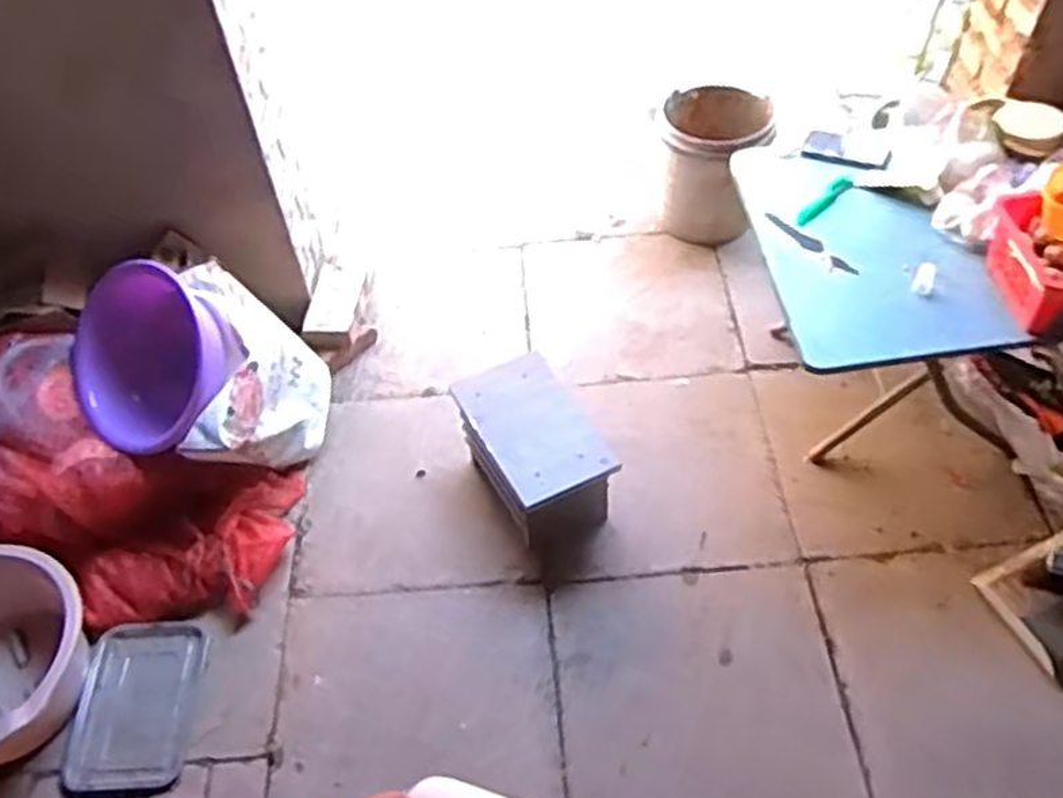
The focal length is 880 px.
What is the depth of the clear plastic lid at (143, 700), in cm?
161.0
